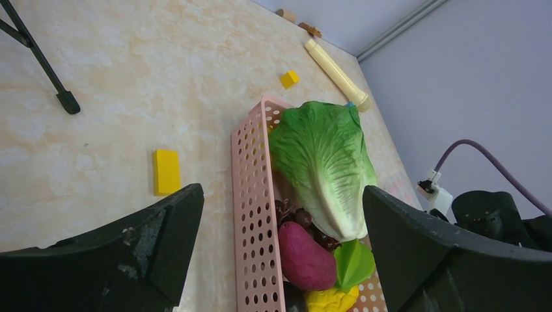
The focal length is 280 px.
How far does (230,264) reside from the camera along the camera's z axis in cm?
32.3

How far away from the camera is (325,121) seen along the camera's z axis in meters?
0.334

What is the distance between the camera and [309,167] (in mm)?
332

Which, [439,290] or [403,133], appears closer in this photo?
[439,290]

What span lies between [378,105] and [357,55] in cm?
20.1

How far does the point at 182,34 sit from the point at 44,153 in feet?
0.864

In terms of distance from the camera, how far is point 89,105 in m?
0.289

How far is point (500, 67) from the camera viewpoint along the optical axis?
0.733 meters

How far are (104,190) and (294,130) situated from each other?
21.1 centimetres

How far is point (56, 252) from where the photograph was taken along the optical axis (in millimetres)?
60

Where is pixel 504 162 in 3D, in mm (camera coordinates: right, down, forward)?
(584, 18, 724)

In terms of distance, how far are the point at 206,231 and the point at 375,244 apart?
236 mm

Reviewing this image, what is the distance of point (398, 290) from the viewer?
4.04 inches

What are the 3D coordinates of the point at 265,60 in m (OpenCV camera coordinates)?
(-0.029, -0.190, 0.557)

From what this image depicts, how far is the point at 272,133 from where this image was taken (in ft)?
1.210

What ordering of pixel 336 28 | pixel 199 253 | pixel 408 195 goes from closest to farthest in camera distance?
pixel 199 253
pixel 408 195
pixel 336 28

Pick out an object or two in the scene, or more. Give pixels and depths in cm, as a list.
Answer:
- lettuce (326, 163): 32.6 cm

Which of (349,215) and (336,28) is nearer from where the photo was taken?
(349,215)
